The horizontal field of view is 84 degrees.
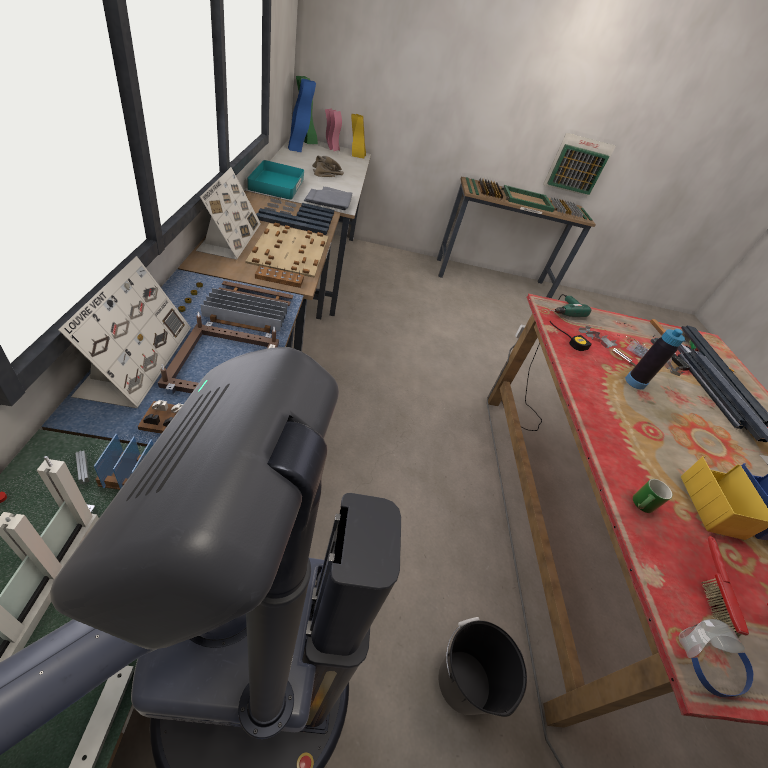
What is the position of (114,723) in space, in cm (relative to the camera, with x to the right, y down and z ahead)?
(-49.9, 62.8, 78.0)

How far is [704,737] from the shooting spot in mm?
1684

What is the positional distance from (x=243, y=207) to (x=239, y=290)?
60.4 cm

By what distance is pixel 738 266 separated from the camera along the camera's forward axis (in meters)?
4.202

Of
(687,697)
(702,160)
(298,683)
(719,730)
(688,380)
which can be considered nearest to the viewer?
(298,683)

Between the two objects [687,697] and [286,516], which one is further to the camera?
[687,697]

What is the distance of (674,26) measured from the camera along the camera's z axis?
303.9cm

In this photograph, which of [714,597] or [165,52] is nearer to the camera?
[714,597]

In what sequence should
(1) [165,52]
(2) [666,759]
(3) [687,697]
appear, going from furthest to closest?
(2) [666,759], (1) [165,52], (3) [687,697]

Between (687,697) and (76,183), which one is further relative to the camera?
(76,183)

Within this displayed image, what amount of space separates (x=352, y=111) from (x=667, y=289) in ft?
11.853

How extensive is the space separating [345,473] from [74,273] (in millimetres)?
1459

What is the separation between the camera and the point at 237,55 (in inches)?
82.31

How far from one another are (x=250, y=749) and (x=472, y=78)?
4171 mm

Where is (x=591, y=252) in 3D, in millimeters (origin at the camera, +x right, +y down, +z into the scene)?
(2074, -1314, 4210)

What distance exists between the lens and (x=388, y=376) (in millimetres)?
2850

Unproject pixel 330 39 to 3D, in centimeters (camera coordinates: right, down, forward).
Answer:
(-40.5, -260.7, 318.8)

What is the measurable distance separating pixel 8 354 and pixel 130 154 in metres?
0.756

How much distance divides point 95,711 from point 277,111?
3463 millimetres

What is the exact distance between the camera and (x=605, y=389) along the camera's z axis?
1907 millimetres

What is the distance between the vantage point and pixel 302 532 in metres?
0.261

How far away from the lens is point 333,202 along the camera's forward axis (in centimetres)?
267.6

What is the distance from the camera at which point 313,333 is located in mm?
3015
